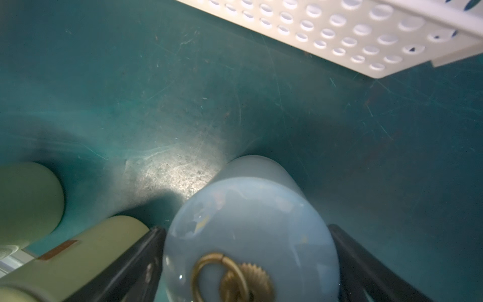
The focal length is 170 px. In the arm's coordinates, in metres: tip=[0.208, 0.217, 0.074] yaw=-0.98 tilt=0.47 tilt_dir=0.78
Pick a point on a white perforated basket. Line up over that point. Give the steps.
White perforated basket: at (379, 37)
Where the gripper would land: (242, 241)
Gap right in the image ≈ 0.084 m
Gap up in the image ≈ 0.115 m
Image right, in the arm's axes = (cos(yaw), sin(yaw)) = (cos(-0.98), sin(-0.98)) = (0.557, -0.830)
Image up, in the arm's axes = (-sin(yaw), cos(yaw)) = (0.830, 0.557)
Move = gap right · image right + gap up · image up = 0.084 · (0.557, -0.830) + 0.115 · (0.830, 0.557) = (0.142, -0.006) m
New position = tip + move = (0.208, 0.217) + (0.142, -0.006) = (0.350, 0.211) m
Length of the move = √(0.142² + (-0.006)²) = 0.142 m
Already lined up (within 0.02 m)? 0.142 ≥ 0.02, so no
